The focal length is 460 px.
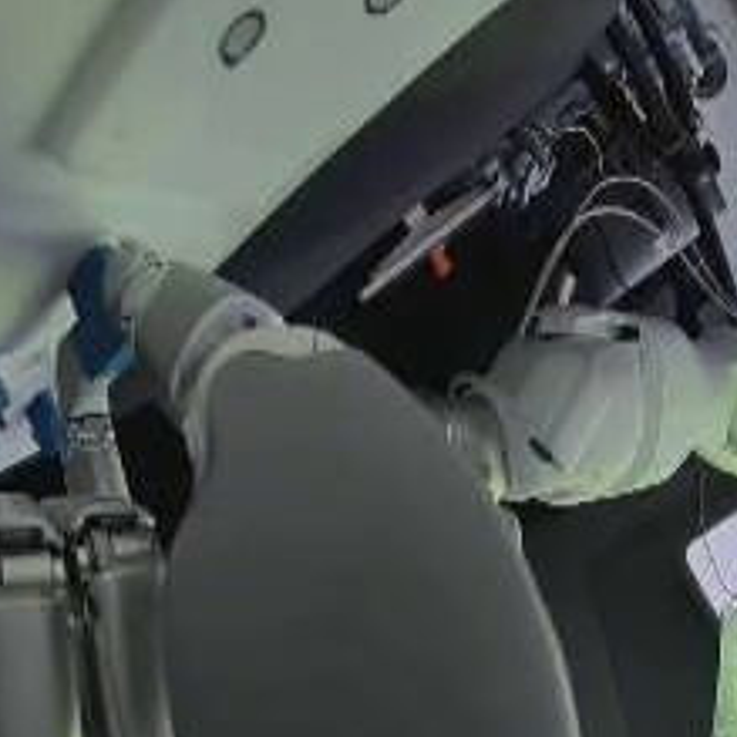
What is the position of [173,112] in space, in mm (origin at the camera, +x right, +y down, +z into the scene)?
(-43, -51, 96)

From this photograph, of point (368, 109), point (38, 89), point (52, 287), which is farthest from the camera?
point (368, 109)

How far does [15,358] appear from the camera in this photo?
0.133m

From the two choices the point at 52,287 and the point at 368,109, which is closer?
the point at 52,287

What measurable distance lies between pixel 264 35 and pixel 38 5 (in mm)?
55

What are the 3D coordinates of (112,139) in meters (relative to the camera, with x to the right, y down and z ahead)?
(-0.053, -0.044, 0.086)

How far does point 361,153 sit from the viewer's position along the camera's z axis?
260 mm

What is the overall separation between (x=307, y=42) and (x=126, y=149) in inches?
2.17

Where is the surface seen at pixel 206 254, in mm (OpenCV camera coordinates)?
(-73, -45, 202)

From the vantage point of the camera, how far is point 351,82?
160mm

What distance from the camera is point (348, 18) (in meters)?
0.119

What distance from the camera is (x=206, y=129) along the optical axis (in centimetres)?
11.5

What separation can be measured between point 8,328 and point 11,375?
4.7cm

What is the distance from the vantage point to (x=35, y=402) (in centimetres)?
18.2

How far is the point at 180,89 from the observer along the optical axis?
9.1 centimetres

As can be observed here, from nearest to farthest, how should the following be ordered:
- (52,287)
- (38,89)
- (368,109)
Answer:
1. (38,89)
2. (52,287)
3. (368,109)

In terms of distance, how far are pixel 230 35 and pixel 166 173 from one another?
44mm

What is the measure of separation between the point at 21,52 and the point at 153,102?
0.109 ft

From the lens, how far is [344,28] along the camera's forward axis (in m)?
0.122

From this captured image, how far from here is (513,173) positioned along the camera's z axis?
1.358m
